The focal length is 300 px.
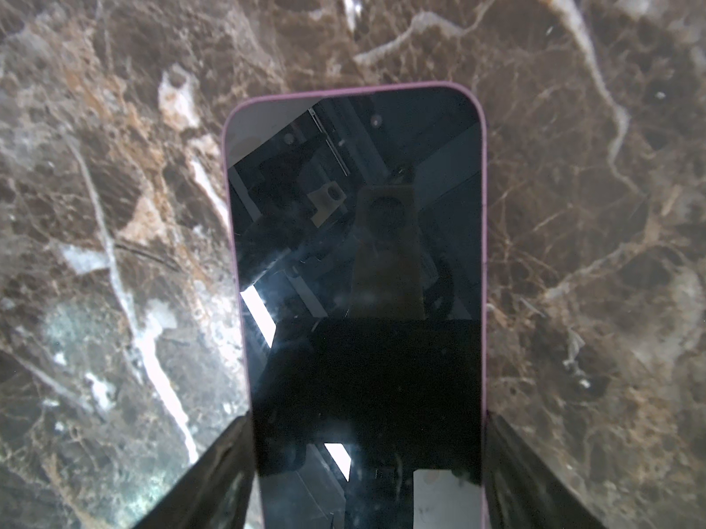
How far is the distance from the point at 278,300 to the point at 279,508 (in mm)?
66

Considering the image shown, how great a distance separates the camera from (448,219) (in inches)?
3.39

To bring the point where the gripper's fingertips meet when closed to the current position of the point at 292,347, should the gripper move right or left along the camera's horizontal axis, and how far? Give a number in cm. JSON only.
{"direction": "left", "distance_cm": 2.3}

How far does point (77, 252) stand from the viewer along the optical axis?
0.325 feet

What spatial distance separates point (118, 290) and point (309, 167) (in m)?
0.072

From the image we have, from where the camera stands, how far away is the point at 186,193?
3.70 inches

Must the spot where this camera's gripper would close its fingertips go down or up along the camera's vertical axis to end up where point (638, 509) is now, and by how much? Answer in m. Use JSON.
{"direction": "down", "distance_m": 0.028}

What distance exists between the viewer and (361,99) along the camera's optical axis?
0.276ft

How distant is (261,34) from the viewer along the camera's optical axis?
8.7cm

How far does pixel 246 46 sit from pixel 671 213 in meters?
0.135

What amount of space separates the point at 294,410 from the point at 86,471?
7.8 centimetres

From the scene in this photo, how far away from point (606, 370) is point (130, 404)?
15.6 cm

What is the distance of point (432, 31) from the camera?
0.083 metres

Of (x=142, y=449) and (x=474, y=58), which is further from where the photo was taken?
(x=142, y=449)

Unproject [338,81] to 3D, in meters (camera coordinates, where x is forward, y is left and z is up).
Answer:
(0.087, 0.004, 0.050)

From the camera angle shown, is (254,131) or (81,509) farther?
(81,509)

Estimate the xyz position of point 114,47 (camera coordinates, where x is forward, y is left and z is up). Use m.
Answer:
(0.091, 0.070, 0.060)

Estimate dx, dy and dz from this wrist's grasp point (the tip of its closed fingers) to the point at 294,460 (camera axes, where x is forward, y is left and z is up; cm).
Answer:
(0.3, 2.3, -1.0)

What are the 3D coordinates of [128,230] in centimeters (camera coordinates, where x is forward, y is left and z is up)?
(9.7, 7.0, 1.0)

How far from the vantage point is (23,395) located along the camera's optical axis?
0.106 metres

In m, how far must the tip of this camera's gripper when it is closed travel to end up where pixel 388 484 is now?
0.019

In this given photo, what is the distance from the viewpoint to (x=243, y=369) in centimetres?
9.9

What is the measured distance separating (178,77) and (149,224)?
42 millimetres

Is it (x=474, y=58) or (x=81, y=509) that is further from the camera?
(x=81, y=509)

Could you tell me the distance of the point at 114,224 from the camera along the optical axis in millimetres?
97
